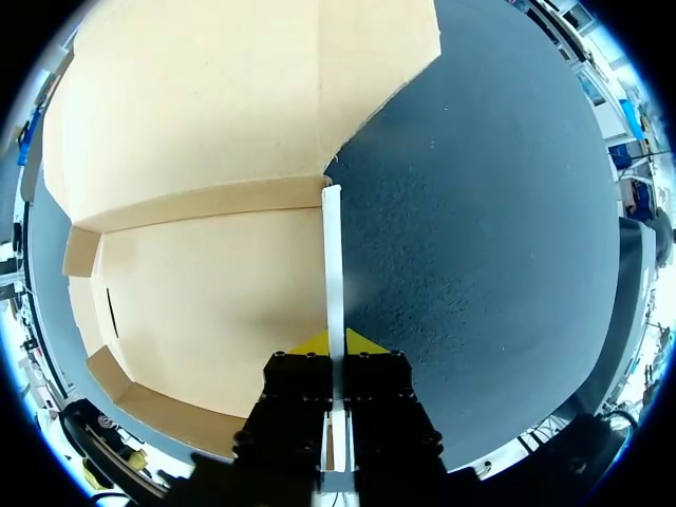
- Is it more than 20 cm from the camera to the spot at pixel column 392, row 194? Reply YES or NO.
= NO
- Measure how far the spot at pixel column 306, row 295 and the spot at pixel column 456, row 230 are from each other. I need it in centimeters. Digits only.
= 9
- The spot at pixel column 306, row 295 is how far from the camera? I need it in centimeters. Digits only.
= 11
